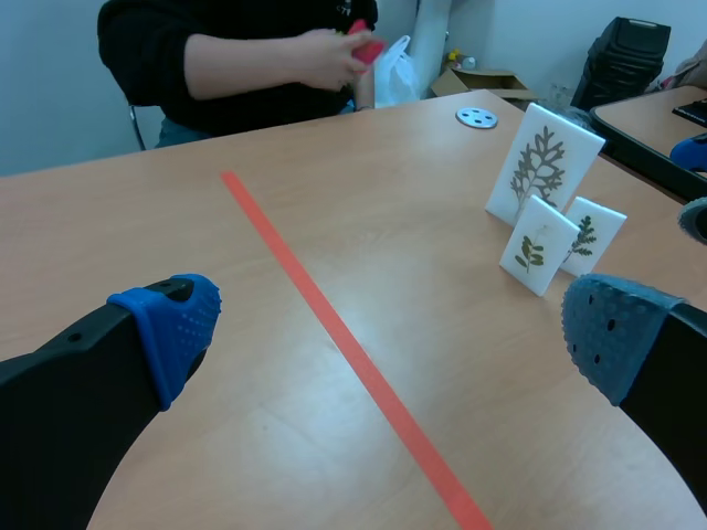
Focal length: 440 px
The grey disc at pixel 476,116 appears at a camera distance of 0.793 metres.
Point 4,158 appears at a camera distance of 0.912 metres.
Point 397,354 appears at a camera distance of 0.413 metres.
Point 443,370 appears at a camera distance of 0.406 metres.
